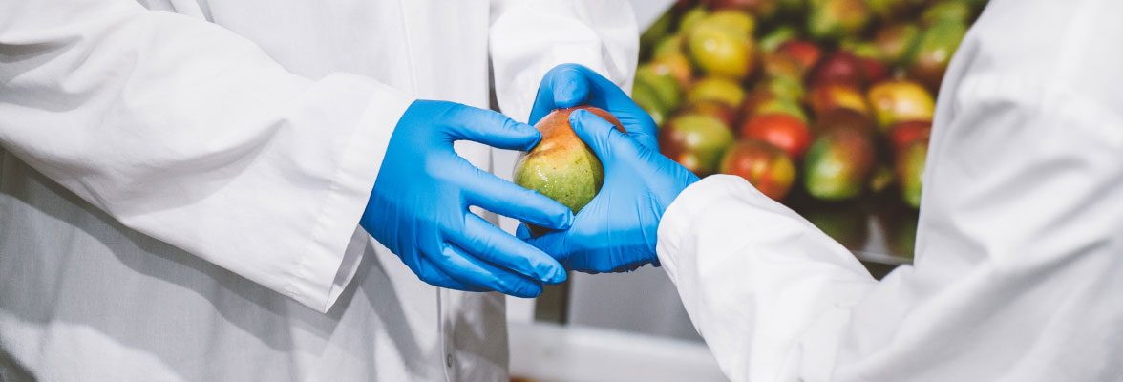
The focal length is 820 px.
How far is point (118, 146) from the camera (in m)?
0.569
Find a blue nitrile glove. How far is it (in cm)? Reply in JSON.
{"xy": [445, 201], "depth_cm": 60.8}
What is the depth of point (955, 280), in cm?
37.9
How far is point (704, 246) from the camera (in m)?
0.542
